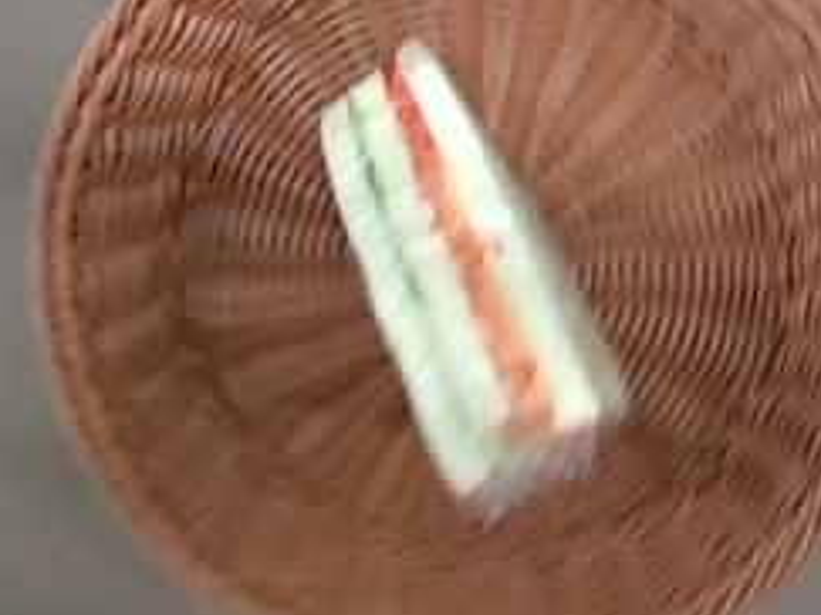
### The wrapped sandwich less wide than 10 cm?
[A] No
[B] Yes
[B]

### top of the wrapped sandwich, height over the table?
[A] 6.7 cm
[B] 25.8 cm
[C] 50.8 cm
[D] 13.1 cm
[D]

